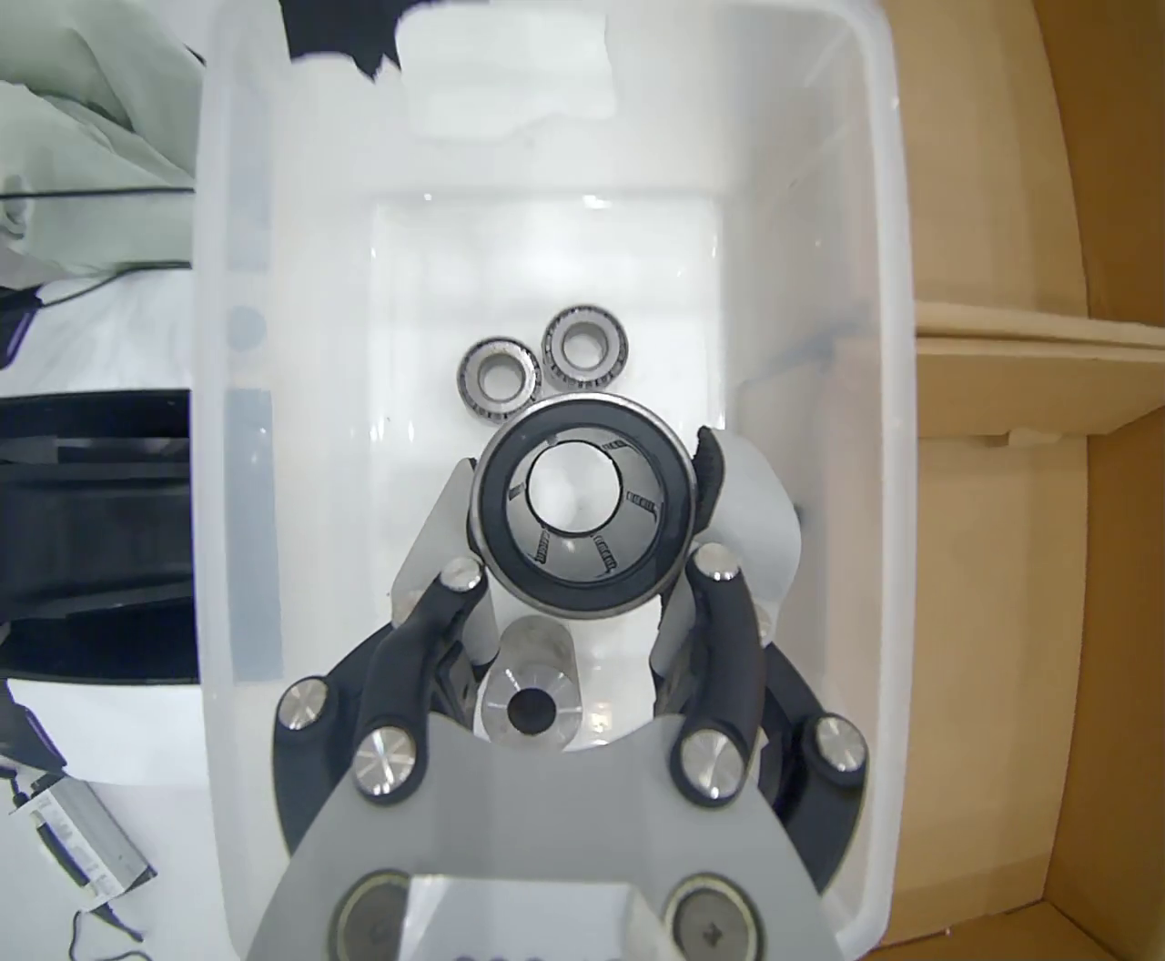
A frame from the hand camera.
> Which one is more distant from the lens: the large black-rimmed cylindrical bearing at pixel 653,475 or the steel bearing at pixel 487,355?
The steel bearing
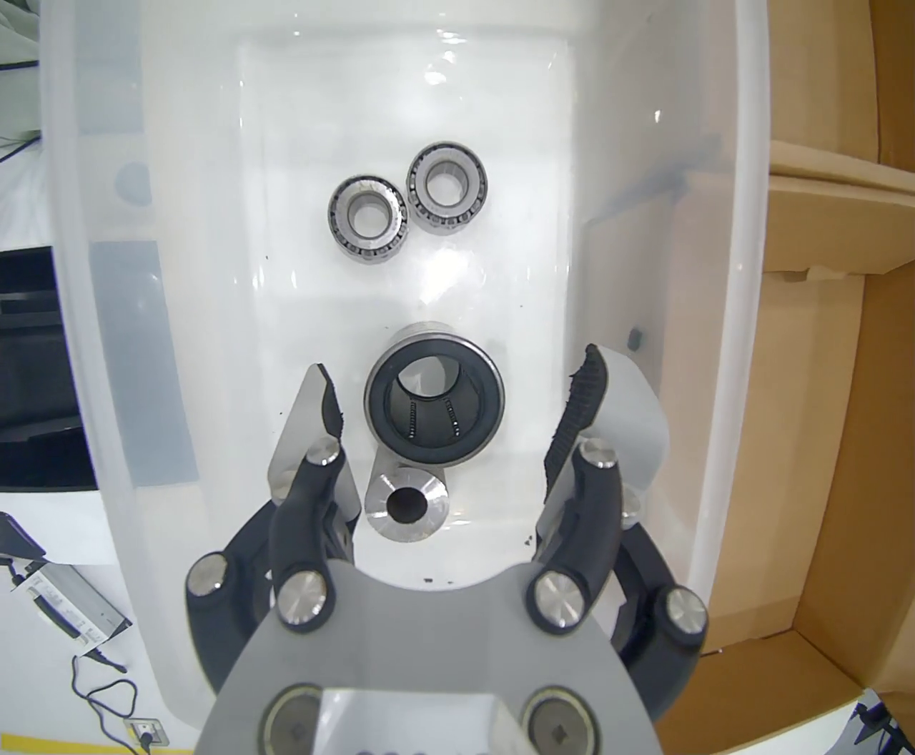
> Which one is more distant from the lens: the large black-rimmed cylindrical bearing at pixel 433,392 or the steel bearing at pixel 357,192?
The large black-rimmed cylindrical bearing
